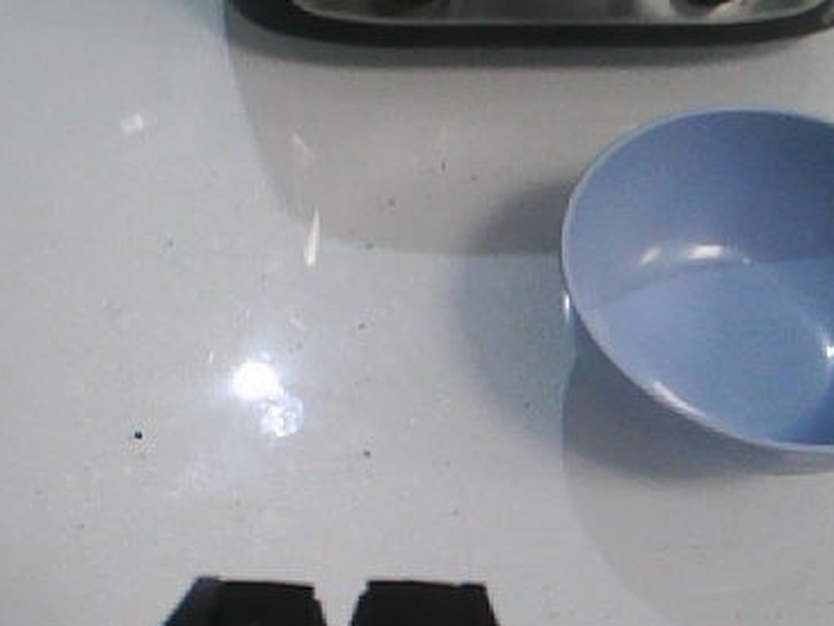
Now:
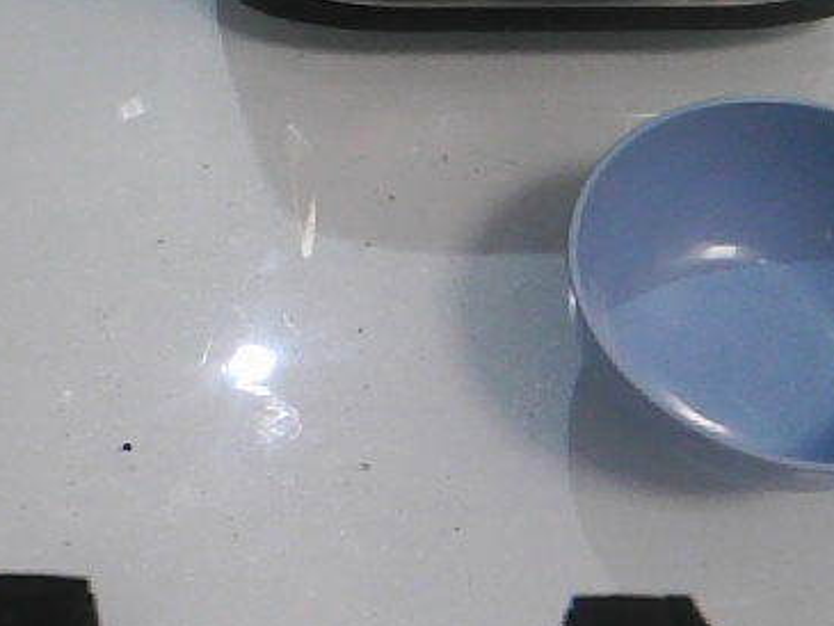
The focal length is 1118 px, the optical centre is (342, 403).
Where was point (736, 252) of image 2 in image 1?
[722, 252]
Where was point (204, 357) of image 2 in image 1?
[212, 352]
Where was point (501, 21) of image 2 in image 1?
[497, 37]
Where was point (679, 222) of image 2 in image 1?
[668, 224]
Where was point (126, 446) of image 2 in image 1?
[137, 435]
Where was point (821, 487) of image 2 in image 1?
[803, 468]
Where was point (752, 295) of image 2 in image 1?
[738, 294]
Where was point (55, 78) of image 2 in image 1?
[71, 92]
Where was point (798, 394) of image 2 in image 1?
[783, 386]
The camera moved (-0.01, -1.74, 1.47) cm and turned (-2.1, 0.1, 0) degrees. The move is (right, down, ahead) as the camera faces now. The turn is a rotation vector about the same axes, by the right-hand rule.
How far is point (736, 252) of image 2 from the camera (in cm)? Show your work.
Same point in image 1: (722, 252)
Lens distortion: small
Without the rotation = (722, 252) rotated by (2.1, -0.1, 0) degrees = (722, 210)
Shift in y = 210 - 252 = -42 px
Pixels from centre = 210 - 403 = -193 px
Depth = (focal length * move down - pixels from centre * move ahead) / shift = (1118 * (-1.74) - (-193) * 1.47) / (-42) = (-1945.32 - (-283.71)) / (-42) = -1661.61 / (-42) = 39.6 cm
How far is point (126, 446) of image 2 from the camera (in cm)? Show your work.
Same point in image 1: (137, 435)
Lens distortion: small
Without the rotation = (137, 435) rotated by (2.1, -0.1, 0) degrees = (135, 394)
Shift in y = 394 - 446 = -52 px
Pixels from centre = 394 - 403 = -9 px
Depth = (focal length * move down - pixels from centre * move ahead) / shift = (1118 * (-1.74) - (-9) * 1.47) / (-52) = (-1945.32 - (-13.23)) / (-52) = -1932.09 / (-52) = 37.2 cm
